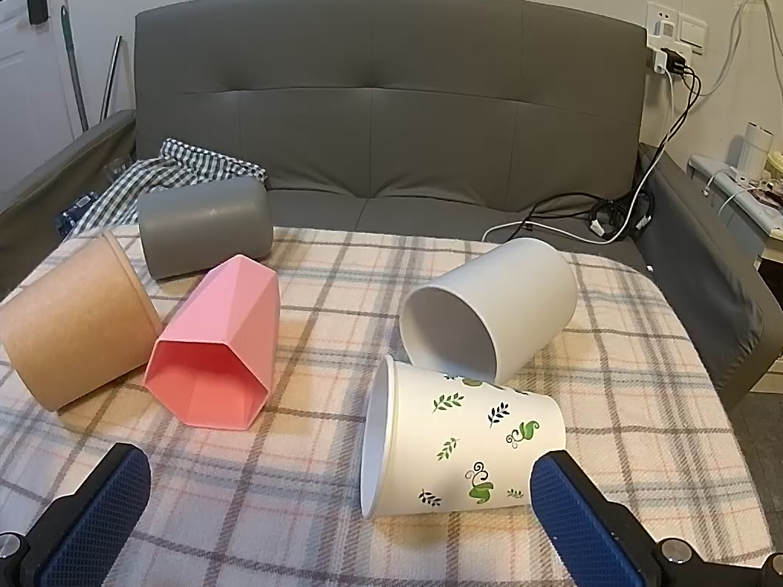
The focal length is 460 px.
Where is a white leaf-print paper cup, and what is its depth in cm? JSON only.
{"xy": [455, 442], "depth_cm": 16.6}
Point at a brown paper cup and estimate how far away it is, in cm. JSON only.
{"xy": [79, 330], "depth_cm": 21.8}
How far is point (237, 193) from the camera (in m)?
0.337
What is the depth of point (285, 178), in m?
0.975
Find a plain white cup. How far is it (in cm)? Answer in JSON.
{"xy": [491, 305], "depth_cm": 22.1}
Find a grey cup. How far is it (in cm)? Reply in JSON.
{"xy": [205, 225], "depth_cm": 32.8}
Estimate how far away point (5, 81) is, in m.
1.066
